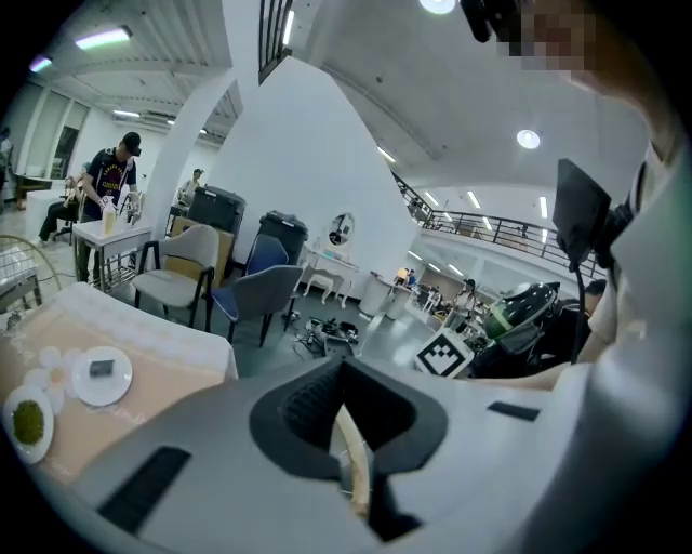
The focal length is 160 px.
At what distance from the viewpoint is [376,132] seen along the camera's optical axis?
510.8cm

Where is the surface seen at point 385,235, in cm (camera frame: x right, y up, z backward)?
(85.2, 82.0, -310.6)

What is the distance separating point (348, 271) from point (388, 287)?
91.0 cm

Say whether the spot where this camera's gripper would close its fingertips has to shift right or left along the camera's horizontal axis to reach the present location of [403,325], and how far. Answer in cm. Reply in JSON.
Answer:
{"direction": "right", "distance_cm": 135.2}

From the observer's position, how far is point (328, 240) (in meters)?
2.70

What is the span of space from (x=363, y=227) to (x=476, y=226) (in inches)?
150.76

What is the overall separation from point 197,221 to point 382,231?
9.435ft

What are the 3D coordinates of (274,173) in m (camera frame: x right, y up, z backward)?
(-0.980, 1.491, -2.032)

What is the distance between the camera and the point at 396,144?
5.29 meters

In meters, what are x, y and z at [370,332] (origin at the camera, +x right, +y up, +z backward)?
(0.428, -0.851, -2.396)

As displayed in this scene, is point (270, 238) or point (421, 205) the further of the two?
point (421, 205)

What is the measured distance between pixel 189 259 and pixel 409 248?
3678 millimetres

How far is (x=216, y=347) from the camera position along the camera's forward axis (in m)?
0.38

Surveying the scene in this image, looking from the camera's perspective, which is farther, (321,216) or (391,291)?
(391,291)

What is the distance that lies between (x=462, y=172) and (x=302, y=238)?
227.89 inches

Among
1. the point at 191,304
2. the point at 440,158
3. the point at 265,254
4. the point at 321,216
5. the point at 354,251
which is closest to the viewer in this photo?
the point at 191,304

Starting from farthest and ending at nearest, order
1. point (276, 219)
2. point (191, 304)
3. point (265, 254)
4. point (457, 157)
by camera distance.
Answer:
point (457, 157), point (276, 219), point (265, 254), point (191, 304)

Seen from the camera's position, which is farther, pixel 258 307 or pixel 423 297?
pixel 423 297

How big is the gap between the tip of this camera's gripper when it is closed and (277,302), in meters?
0.99

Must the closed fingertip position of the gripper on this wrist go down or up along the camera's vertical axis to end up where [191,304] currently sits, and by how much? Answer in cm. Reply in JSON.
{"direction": "down", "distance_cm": 10.1}

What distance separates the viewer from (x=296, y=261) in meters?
2.01

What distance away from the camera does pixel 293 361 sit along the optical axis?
125.2cm

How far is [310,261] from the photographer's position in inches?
92.31

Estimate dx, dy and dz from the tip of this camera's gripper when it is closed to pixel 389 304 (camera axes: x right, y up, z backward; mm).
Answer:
(1006, -538, -3269)

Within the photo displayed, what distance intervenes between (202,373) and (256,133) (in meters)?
2.82

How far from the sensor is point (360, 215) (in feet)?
9.08

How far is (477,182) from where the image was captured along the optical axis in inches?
147.95
